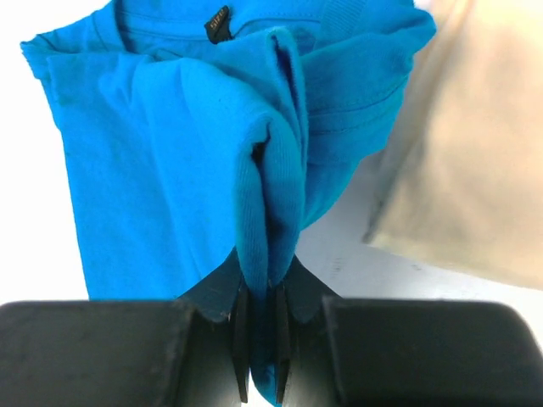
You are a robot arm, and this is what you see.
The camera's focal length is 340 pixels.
Please estimate how far the point @ (475, 170) lies from the surface at (57, 287).
=> 33.2 cm
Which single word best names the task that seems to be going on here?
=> Folding
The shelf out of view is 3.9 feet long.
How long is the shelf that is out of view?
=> The shelf is 3.9 feet long.
Distance from camera to the surface at (293, 391): does it exceed 3.4 cm? (Y/N)
=> Y
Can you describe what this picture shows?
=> A dark gripper pinches a bright blue piece of cloth above a white surface, with a beige item lying off to the right.
Estimate the distance between the camera and the surface at (45, 45).
=> 20.4 cm
Which of the two, the point @ (475, 170) or the surface at (360, 376), is further from the camera?
=> the point @ (475, 170)
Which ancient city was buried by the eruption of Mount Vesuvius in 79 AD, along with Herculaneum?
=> Pompeii
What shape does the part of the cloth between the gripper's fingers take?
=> It is bunched into a narrow, tapering fold.
